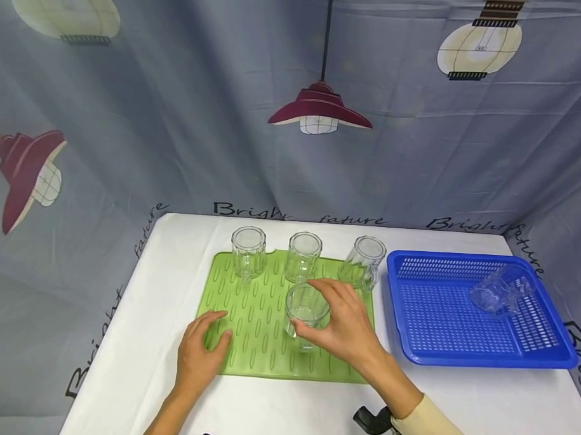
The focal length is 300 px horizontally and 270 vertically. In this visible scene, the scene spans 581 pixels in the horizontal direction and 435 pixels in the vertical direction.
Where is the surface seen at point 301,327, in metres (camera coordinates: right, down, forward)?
(0.018, 0.194, 0.478)

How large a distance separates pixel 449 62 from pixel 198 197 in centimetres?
63.7

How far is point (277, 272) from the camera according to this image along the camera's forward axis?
2.491 feet

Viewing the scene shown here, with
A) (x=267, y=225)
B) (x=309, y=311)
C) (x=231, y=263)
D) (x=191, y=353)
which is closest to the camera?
(x=191, y=353)

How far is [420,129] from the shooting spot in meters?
0.562

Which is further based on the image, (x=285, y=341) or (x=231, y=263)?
(x=231, y=263)

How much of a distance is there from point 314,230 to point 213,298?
13.79 inches

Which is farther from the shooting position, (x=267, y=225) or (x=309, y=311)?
(x=267, y=225)

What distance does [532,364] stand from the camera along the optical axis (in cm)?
54.4

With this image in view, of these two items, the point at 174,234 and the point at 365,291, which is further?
the point at 174,234

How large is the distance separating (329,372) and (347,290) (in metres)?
0.252

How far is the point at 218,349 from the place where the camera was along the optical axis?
0.568m

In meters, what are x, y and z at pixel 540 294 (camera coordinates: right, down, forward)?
(0.545, 0.188, 0.621)

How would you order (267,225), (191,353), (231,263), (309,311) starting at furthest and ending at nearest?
(267,225) > (231,263) > (309,311) > (191,353)

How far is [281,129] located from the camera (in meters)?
0.575

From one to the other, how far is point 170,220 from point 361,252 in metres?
0.530

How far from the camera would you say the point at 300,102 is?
21.45 inches

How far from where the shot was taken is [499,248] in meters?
0.861

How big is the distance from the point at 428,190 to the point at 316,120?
0.336 meters

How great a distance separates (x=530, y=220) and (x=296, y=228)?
2.118ft

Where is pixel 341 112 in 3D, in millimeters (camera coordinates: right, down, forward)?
(96, -217, 556)

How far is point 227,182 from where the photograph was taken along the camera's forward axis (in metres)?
0.744

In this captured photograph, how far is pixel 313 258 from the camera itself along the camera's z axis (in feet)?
2.303
